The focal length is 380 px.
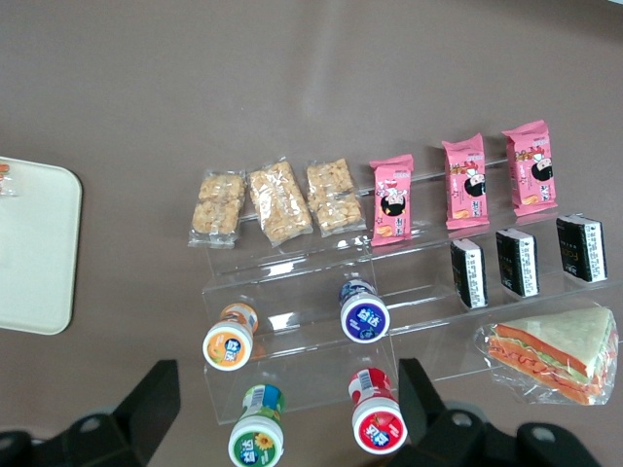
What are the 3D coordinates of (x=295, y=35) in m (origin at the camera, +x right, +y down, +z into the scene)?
(-0.029, -0.287, 0.538)

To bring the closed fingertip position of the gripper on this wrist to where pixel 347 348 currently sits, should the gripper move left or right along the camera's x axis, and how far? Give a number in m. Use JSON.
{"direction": "right", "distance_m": 0.047}

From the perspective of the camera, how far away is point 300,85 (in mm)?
548

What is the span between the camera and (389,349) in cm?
44.9

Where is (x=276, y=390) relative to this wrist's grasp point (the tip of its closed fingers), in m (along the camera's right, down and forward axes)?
(-0.037, 0.134, 0.292)

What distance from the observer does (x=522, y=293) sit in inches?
17.53

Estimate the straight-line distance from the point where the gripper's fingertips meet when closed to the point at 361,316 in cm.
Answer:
27.6

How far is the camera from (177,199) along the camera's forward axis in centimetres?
57.0

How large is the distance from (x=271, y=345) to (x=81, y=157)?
0.400 meters

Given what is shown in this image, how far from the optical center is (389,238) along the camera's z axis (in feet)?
1.713

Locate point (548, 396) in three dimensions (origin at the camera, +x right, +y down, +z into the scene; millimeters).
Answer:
(265, 185, 423)

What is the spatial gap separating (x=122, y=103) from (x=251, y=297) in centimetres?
34.8

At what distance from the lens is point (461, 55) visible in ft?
1.784

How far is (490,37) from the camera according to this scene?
0.541 meters

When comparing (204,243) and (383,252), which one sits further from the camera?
(383,252)

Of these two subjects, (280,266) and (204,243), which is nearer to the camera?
(204,243)

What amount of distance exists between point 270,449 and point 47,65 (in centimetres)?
59.9

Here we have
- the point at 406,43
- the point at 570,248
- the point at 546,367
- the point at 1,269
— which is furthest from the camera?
the point at 1,269

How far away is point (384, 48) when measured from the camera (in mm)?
541

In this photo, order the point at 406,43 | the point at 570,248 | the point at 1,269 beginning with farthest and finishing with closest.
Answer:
the point at 1,269 > the point at 406,43 > the point at 570,248

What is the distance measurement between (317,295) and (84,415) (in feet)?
1.454

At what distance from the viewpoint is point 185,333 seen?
602 mm

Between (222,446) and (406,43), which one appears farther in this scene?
(222,446)

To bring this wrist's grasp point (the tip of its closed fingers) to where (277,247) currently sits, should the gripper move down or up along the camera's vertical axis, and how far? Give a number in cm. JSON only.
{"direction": "up", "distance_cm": 3.3}

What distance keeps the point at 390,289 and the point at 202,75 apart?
0.429 metres

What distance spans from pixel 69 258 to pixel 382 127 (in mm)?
520

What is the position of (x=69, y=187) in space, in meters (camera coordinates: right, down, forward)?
(-0.372, -0.071, 0.562)
